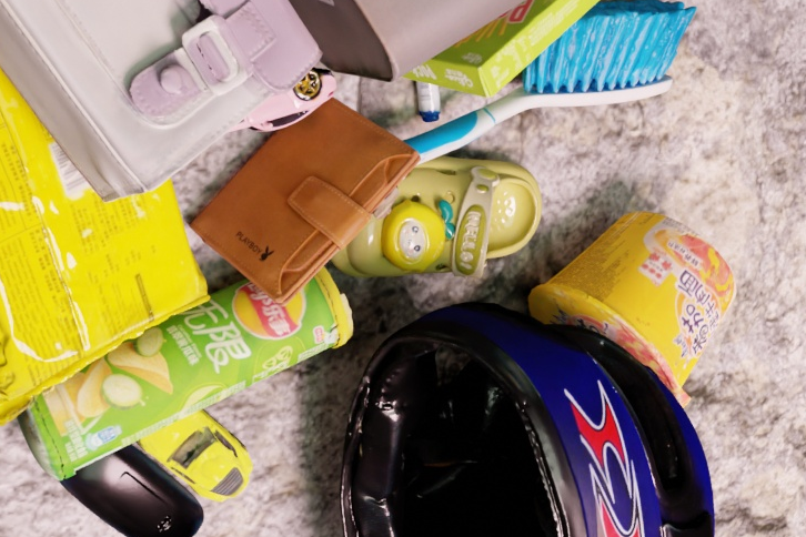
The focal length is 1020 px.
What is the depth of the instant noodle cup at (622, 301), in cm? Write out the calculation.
Edge pixels: (528, 302), (690, 399)
Real size across the line of sight ≈ 15.1 cm
Apparent size = √((690 − 528)² + (399 − 302)²) = 189 px
Distance = focal length × real size / apparent size = 1020 × 15.1 / 189 = 81.5 cm
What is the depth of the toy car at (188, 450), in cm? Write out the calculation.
Edge pixels: (166, 426), (244, 488)
Real size across the line of sight ≈ 7.0 cm
Apparent size = √((244 − 166)² + (488 − 426)²) = 100 px
Distance = focal length × real size / apparent size = 1020 × 7.0 / 100 = 71.4 cm
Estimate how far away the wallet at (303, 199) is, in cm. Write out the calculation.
Edge pixels: (376, 123), (239, 272)
Real size across the line of sight ≈ 13.2 cm
Apparent size = √((376 − 239)² + (272 − 123)²) = 202 px
Distance = focal length × real size / apparent size = 1020 × 13.2 / 202 = 66.7 cm
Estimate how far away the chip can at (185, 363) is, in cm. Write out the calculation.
Edge pixels: (26, 443), (339, 291)
Real size across the line of sight ≈ 23.0 cm
Apparent size = √((339 − 26)² + (443 − 291)²) = 348 px
Distance = focal length × real size / apparent size = 1020 × 23.0 / 348 = 67.4 cm
